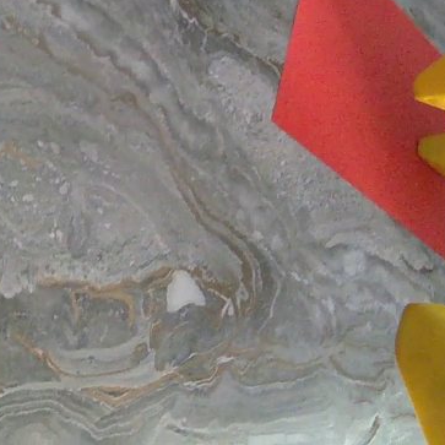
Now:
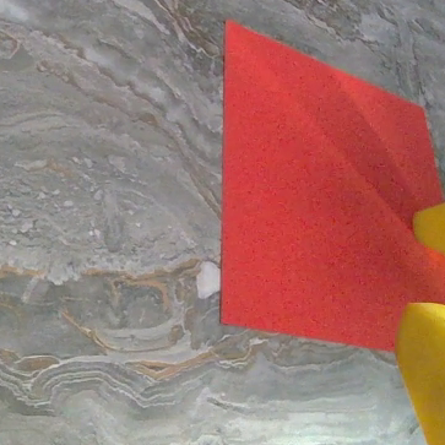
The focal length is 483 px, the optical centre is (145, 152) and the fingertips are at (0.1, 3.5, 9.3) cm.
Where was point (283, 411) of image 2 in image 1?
[244, 434]
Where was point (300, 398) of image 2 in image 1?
[262, 420]
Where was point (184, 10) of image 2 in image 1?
out of view
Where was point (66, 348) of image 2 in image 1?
[13, 374]
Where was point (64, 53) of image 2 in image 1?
[36, 8]
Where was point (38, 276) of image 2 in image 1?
out of view
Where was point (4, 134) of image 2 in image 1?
out of view
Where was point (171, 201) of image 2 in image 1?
[146, 199]
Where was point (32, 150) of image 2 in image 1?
out of view
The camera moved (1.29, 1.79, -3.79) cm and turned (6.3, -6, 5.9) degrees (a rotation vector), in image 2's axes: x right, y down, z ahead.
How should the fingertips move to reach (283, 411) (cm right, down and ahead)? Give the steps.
In image 1: (244, 434)
Lens distortion: small
Corrected for the turn = (244, 434) rotated by (-6.3, 6, -5.9) degrees = (343, 505)
Parallax in y = 505 - 411 = 94 px
Pixels from centre = 505 - 152 = 353 px
Depth = (focal length * move down - pixels from centre * move ahead) / parallax = (483 * 1.79 - 353 * (-3.79)) / 94 = (864.57 - (-1337.87)) / 94 = 2202.44 / 94 = 23.4 cm
Right of the camera ≈ 6.8 cm
Down from the camera ≈ 12.7 cm
Offset = (right, down, depth) - fingertips = (6.8, 12.7, 23.4) - (0.1, 3.5, 9.3) = (6.7, 9.2, 14.1) cm
Between the fingers? no
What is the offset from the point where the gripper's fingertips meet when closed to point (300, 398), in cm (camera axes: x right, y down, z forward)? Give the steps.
In image 1: (262, 420)
Lens distortion: small
Corrected for the turn = (262, 420) rotated by (-6.3, 6, -5.9) degrees = (361, 488)
Parallax in y = 488 - 398 = 90 px
Pixels from centre = 488 - 152 = 336 px
Depth = (focal length * move down - pixels from centre * move ahead) / parallax = (483 * 1.79 - 336 * (-3.79)) / 90 = (864.57 - (-1273.44)) / 90 = 2138.01 / 90 = 23.8 cm
Right of the camera ≈ 7.7 cm
Down from the camera ≈ 12.3 cm
Offset = (right, down, depth) - fingertips = (7.7, 12.3, 23.8) - (0.1, 3.5, 9.3) = (7.6, 8.8, 14.5) cm
Between the fingers? no
